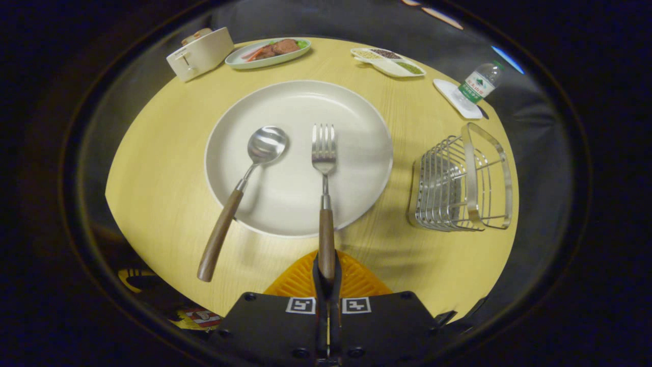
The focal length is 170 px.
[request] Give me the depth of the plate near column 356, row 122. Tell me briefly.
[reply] Depth: 7.9 inches.
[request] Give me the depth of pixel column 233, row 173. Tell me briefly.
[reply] 6.7 inches, roughly.
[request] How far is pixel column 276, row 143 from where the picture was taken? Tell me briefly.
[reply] Maybe 7.0 inches.
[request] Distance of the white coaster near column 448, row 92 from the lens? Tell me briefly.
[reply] Somewhere near 10.3 inches.
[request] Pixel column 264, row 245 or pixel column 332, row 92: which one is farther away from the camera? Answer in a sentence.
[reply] Pixel column 332, row 92 is farther.
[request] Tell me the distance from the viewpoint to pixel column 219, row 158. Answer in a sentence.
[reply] Its depth is about 6.5 inches.
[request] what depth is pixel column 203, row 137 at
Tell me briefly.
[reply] Depth: 7.2 inches.
